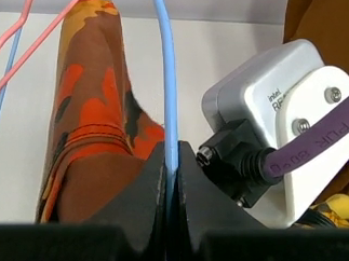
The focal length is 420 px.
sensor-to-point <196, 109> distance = 66 cm
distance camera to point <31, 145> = 60 cm
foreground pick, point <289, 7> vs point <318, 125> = Point <318, 125>
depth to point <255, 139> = 13 cm
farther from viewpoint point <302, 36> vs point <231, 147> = Point <302, 36>
